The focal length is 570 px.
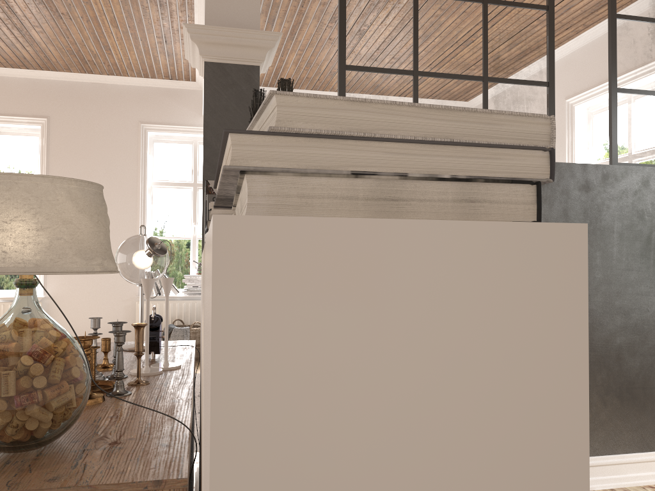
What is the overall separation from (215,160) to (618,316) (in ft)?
6.62

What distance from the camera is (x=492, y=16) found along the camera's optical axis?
108 inches

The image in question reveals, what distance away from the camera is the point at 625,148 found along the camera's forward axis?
2876 mm

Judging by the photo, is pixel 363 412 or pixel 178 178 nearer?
pixel 363 412

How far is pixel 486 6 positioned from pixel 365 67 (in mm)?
693

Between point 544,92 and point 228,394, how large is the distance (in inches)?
112

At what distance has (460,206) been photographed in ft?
1.16

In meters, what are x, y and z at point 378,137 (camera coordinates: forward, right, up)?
(0.34, 0.03, 0.07)

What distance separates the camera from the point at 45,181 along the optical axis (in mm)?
855

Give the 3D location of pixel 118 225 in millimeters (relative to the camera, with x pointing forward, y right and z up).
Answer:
(6277, -2318, 223)

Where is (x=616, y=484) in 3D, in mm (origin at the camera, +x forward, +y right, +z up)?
(2669, 1359, -1124)

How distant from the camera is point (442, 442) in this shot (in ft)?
1.07

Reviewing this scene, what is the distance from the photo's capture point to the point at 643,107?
291cm

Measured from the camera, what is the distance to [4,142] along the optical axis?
6.24m

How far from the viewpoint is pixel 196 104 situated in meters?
6.50

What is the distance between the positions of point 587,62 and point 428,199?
17.9 feet

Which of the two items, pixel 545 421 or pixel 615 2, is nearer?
pixel 545 421

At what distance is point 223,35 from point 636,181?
205 cm

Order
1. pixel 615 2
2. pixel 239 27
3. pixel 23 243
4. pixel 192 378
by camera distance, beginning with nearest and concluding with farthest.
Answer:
pixel 23 243
pixel 192 378
pixel 239 27
pixel 615 2

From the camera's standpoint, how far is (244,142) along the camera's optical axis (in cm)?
33

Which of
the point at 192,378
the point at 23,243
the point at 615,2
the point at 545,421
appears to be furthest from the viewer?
the point at 615,2

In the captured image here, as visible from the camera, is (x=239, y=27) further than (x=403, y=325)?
Yes

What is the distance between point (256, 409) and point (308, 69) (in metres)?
6.01
